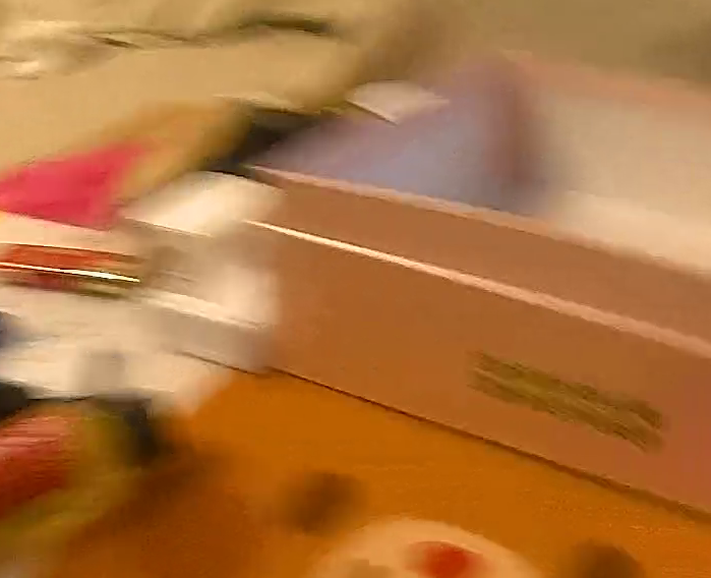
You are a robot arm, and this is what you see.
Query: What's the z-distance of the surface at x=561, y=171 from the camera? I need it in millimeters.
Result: About 356 millimeters
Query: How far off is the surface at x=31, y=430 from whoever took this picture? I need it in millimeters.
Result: About 187 millimeters
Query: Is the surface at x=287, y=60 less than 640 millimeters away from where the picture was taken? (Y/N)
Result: N
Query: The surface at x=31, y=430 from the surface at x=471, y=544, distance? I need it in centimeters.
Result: About 11.9 centimeters
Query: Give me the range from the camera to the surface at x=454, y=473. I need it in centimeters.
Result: About 20.0 centimeters
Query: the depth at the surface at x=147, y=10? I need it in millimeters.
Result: About 1215 millimeters
